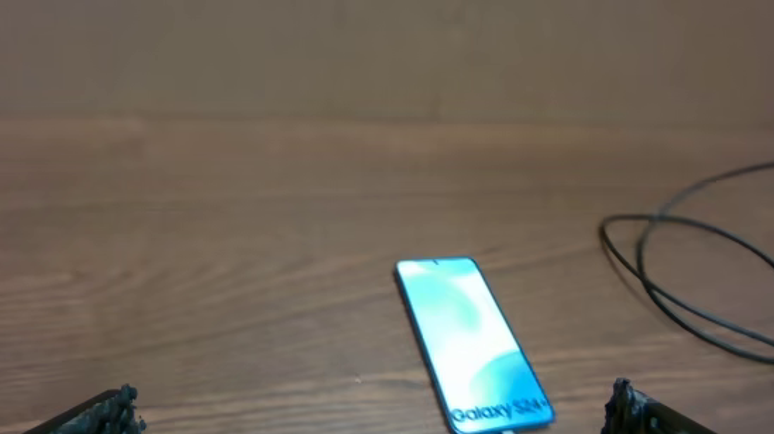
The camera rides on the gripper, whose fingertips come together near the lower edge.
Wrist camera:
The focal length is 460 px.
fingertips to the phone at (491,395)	0.243 meters.
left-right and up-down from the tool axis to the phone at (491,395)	Right: 0.092 meters, down: 0.151 meters.
